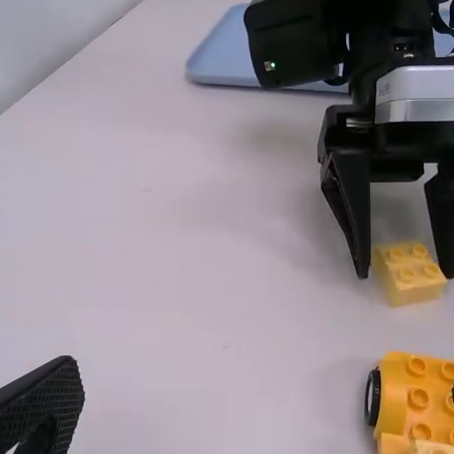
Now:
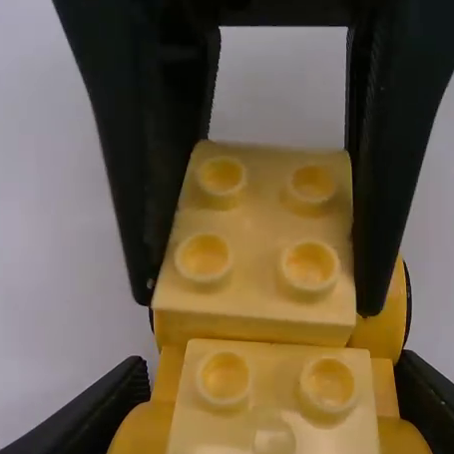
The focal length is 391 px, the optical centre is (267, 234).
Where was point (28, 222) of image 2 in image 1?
[243, 330]
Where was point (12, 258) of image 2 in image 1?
[239, 354]
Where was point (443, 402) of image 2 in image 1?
on the gripper
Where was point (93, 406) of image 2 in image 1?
on the gripper
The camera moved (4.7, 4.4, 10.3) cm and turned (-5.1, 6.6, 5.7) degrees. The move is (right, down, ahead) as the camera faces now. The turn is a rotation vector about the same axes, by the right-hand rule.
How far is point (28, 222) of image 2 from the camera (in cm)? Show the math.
In image 1: (243, 330)
Lens distortion: small
Corrected for the turn = (243, 330) rotated by (5.1, -6.6, -5.7) degrees = (206, 299)
Parallax in x = 206 - 28 = 178 px
Pixels from centre = 206 - 267 = -61 px
Depth = (focal length * move right - pixels from centre * move ahead) / parallax = (391 * 4.7 - (-61) * 10.3) / 178 = (1837.7 - (-628.3)) / 178 = 2466 / 178 = 13.9 cm
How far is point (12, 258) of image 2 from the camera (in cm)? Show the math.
In image 1: (239, 354)
Lens distortion: small
Corrected for the turn = (239, 354) rotated by (5.1, -6.6, -5.7) degrees = (205, 323)
Parallax in x = 205 - 12 = 193 px
Pixels from centre = 205 - 267 = -62 px
Depth = (focal length * move right - pixels from centre * move ahead) / parallax = (391 * 4.7 - (-62) * 10.3) / 193 = (1837.7 - (-638.6)) / 193 = 2476.3 / 193 = 12.8 cm
